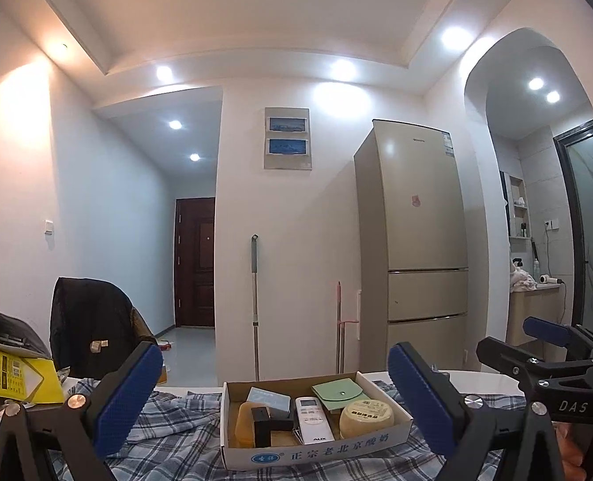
Quick sanity check: point (481, 285) more than 2 metres out from the camera?
No.

Give the 3D distance separating point (481, 285) and point (387, 93). Measure in m.
1.67 metres.

how far point (67, 117) from point (247, 289)
Measure in m.
2.02 metres.

camera to point (287, 366) longer than camera to point (387, 93)?
No.

Report the depth value at point (203, 452). Measure in m.
0.24 metres.

How far away does point (247, 289) sit from the point where this was shot? Measure in m.
1.66 metres.

